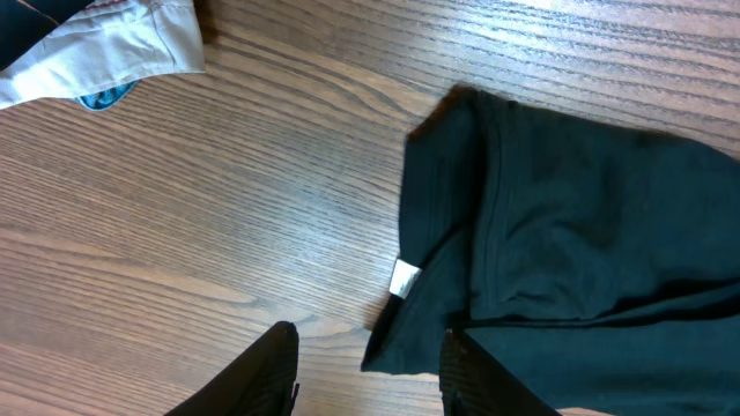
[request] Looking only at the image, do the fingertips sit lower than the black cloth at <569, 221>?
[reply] Yes.
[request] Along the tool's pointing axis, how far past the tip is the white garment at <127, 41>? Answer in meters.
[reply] Along where the gripper points, the separation between its tips and the white garment at <127, 41> is 0.09 m.
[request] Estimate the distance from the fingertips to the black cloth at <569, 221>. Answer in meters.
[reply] The straight-line distance between the gripper tips and the black cloth at <569, 221> is 0.15 m.
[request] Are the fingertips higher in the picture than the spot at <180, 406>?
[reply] Yes.
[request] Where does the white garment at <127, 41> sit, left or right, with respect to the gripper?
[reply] Relative to the gripper, the white garment at <127, 41> is on the left.
